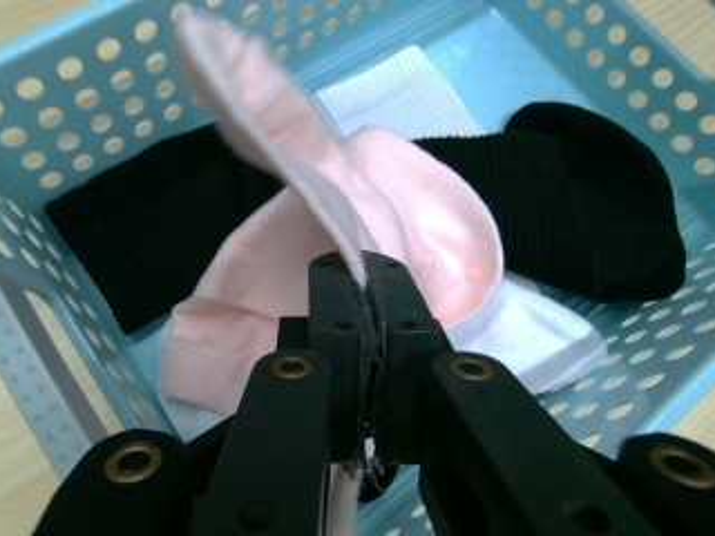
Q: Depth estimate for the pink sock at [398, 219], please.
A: I'd say 17.0cm.
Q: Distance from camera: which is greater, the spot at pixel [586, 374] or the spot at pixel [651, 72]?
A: That's the spot at pixel [651, 72].
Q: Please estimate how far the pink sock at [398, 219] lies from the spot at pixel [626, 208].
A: About 12.7cm, straight-line.
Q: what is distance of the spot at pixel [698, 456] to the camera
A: 6.2cm or so.
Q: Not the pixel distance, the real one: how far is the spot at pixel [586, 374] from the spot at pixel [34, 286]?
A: They're about 19.9cm apart.
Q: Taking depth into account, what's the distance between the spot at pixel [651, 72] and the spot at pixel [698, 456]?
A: Just about 23.7cm.
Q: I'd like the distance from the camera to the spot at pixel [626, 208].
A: The spot at pixel [626, 208] sits about 23.4cm away.
